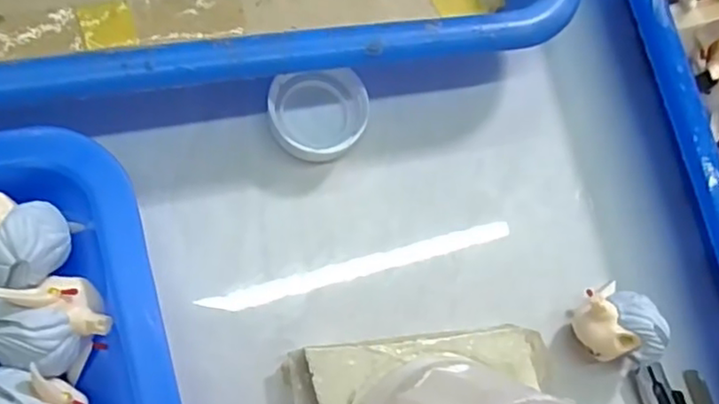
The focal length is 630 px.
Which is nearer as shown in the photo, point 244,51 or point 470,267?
point 244,51

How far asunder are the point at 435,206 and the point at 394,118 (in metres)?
0.03

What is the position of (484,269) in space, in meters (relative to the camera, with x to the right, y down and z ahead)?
(0.041, 0.023, 0.206)

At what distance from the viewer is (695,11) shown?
21.8 centimetres

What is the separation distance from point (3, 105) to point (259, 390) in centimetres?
10.0

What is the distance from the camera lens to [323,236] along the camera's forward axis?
0.20 metres

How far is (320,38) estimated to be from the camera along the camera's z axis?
181 mm

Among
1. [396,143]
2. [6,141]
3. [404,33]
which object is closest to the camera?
[6,141]

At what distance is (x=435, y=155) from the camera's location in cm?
21.2

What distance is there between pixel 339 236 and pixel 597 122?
0.11 metres

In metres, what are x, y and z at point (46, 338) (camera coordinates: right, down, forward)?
(-0.076, 0.033, 0.148)

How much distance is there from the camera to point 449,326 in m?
0.20

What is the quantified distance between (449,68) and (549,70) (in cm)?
3.9

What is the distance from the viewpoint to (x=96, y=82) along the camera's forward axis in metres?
0.16

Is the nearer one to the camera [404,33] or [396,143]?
[404,33]

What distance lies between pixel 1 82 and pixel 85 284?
0.171 ft

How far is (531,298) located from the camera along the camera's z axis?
0.681ft

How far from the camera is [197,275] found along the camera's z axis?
18.4 cm

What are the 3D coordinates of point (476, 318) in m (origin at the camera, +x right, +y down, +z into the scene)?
(0.038, 0.039, 0.202)

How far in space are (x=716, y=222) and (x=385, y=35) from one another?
0.396 feet

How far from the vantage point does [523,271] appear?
0.685ft

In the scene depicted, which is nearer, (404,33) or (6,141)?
(6,141)

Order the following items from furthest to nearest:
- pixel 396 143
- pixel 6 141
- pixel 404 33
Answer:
pixel 396 143 > pixel 404 33 > pixel 6 141
